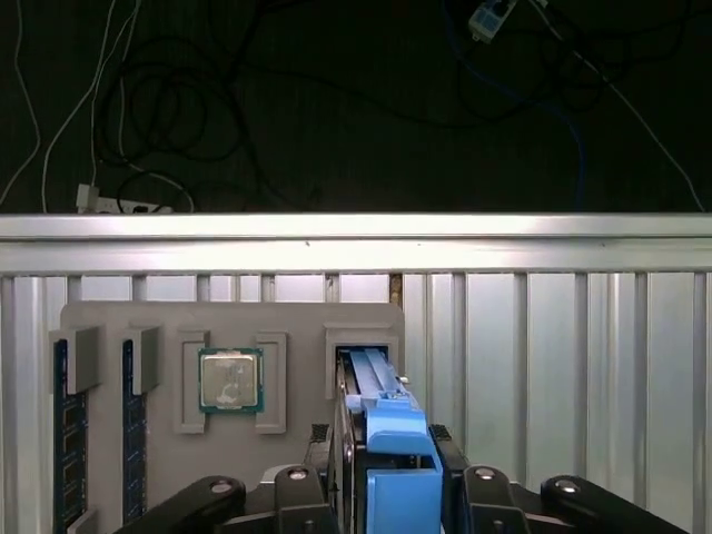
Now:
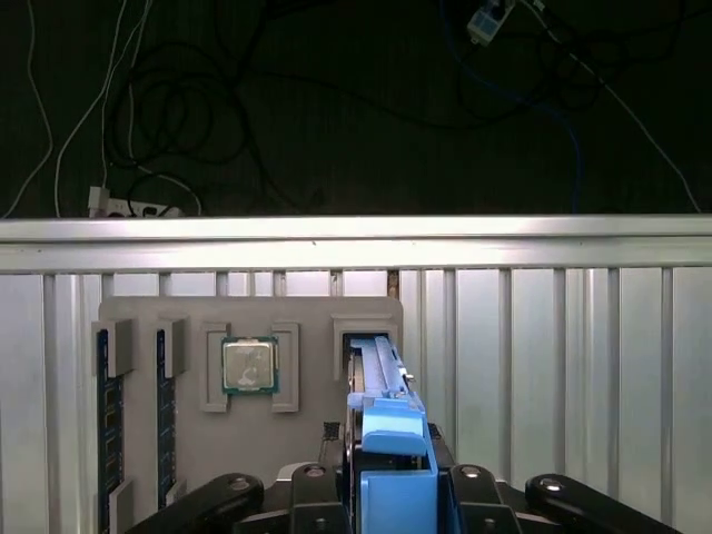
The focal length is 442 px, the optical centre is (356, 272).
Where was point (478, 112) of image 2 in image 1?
[480, 111]
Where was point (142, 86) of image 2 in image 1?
[134, 81]
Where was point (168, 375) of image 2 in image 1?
[136, 391]
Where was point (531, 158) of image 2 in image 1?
[533, 158]
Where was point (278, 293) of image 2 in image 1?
[267, 298]
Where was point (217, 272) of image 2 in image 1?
[198, 274]
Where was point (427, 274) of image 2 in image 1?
[434, 278]
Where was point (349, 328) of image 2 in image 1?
[344, 340]
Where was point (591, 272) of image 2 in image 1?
[616, 276]
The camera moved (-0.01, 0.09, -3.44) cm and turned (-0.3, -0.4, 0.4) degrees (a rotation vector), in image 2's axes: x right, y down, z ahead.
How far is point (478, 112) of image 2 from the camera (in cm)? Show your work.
In image 1: (480, 111)
Lens distortion: small
Without the rotation = (480, 111) rotated by (0.3, 0.4, -0.4) degrees = (482, 107)
Disparity in y = 107 - 112 = -5 px, too small to triangulate
Estimated depth ≈ 114.8 cm
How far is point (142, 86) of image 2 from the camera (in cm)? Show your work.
In image 1: (134, 81)
Lens distortion: small
Without the rotation = (134, 81) rotated by (0.3, 0.4, -0.4) degrees = (136, 80)
Disparity in x = 136 - 142 = -6 px, too small to triangulate
Estimated depth ≈ 112.7 cm
